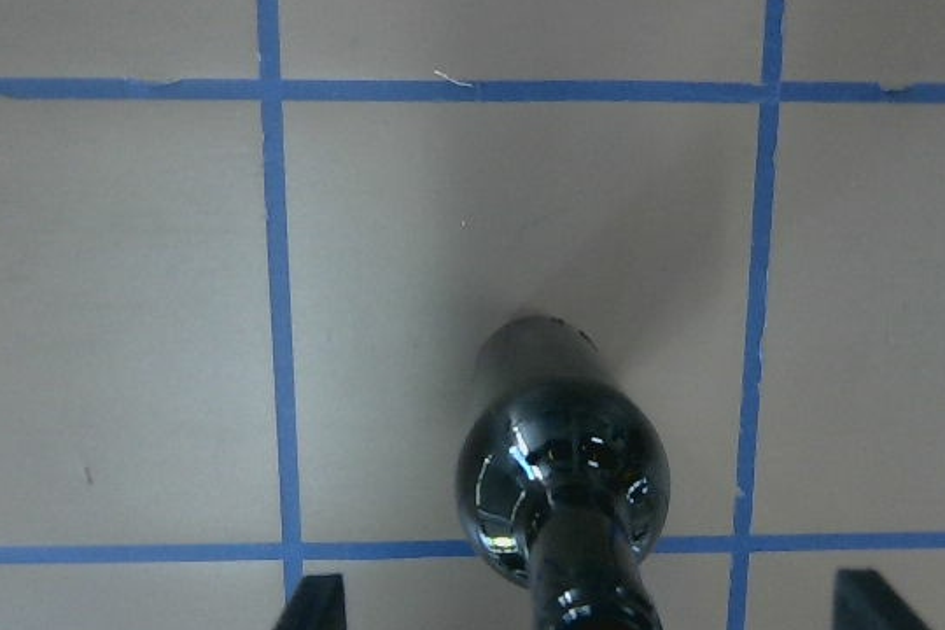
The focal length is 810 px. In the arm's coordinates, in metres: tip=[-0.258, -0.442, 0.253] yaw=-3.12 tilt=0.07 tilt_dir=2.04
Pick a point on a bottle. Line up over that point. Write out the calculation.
Bottle: at (560, 464)
Spot straight below the gripper: (550, 430)
Gap right in the image ≈ 0.003 m
Gap up in the image ≈ -0.009 m
Image right, in the arm's axes = (cos(yaw), sin(yaw)) = (cos(-3.12), sin(-3.12)) = (-1.000, -0.022)
Image up, in the arm's axes = (-sin(yaw), cos(yaw)) = (0.022, -1.000)
Move = gap right · image right + gap up · image up = 0.003 · (-1.000, -0.022) + (-0.009) · (0.022, -1.000) = (-0.003, 0.009) m
New position = tip + move = (-0.258, -0.442) + (-0.003, 0.009) = (-0.261, -0.433) m
Distance to move = √((-0.003)² + 0.009²) = 0.009 m
Already lined up (within 0.02 m)? 0.009 < 0.02, so yes
